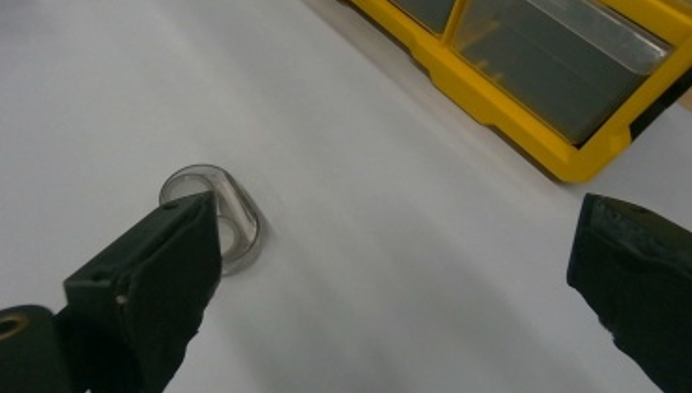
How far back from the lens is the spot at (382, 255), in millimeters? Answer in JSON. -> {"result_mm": 234}
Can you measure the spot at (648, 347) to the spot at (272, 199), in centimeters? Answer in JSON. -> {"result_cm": 20.1}
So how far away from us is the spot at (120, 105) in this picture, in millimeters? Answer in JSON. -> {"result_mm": 267}
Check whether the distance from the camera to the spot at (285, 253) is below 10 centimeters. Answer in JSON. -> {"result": false}
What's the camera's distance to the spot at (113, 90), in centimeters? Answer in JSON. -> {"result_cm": 27.3}
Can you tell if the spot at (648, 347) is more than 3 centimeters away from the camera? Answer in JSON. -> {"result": true}
